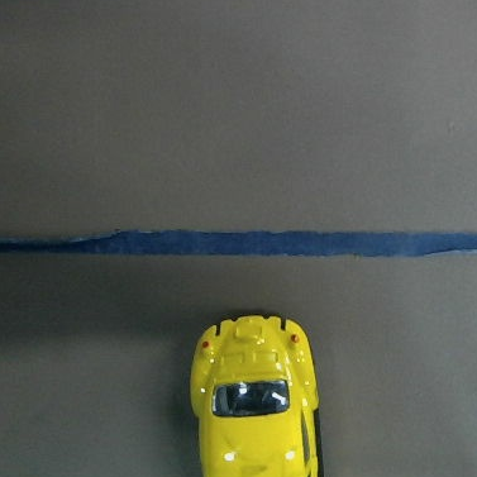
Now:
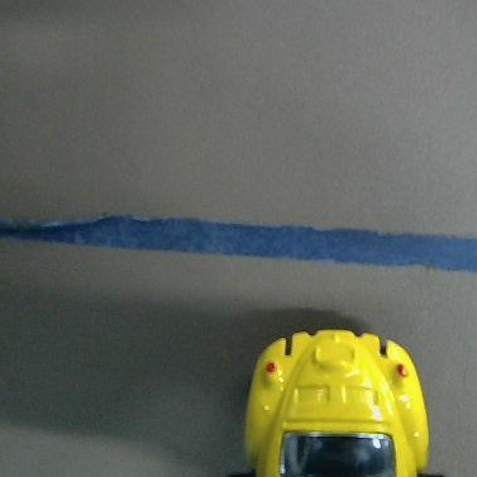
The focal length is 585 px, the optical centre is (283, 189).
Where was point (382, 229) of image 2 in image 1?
[320, 230]
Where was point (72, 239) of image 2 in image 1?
[93, 250]
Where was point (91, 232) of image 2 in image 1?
[107, 244]
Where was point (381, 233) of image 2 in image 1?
[319, 232]
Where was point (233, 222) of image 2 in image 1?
[212, 230]
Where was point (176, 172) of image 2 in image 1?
[168, 197]
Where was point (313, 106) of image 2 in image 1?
[265, 144]
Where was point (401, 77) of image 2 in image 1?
[327, 121]
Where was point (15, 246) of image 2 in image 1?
[50, 257]
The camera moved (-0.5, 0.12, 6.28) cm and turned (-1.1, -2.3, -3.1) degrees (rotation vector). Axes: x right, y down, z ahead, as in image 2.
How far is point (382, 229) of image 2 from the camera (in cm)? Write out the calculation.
Same point in image 1: (320, 230)
Lens distortion: small
Without the rotation = (320, 230) rotated by (1.1, 2.3, 3.1) degrees = (342, 221)
Disparity in x = 342 − 382 = -40 px
Pixels from centre = 342 − 283 = 59 px
Depth = (focal length × move right − pixels from centre × move ahead) ÷ disparity = (585 × (-0.5) − 59 × 6.28) ÷ (-40) = (-292.5 − 370.52) ÷ (-40) = -663.02 ÷ (-40) = 16.6 cm
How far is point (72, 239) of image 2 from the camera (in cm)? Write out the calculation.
Same point in image 1: (93, 250)
Lens distortion: small
Without the rotation = (93, 250) rotated by (1.1, 2.3, 3.1) degrees = (116, 228)
Disparity in x = 116 − 72 = 44 px
Pixels from centre = 116 − 283 = -167 px
Depth = (focal length × move right − pixels from centre × move ahead) ÷ disparity = (585 × (-0.5) − (-167) × 6.28) ÷ 44 = (-292.5 − (-1048.76)) ÷ 44 = 756.26 ÷ 44 = 17.2 cm
